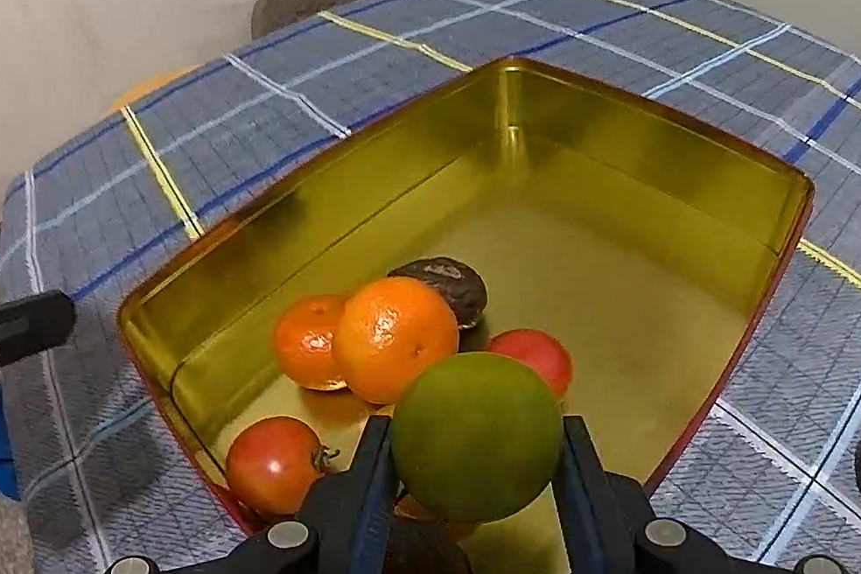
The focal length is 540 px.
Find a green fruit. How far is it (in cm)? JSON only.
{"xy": [479, 424], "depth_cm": 9.7}
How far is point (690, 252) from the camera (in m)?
0.236
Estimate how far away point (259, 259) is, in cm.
22.0
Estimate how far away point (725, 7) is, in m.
0.466
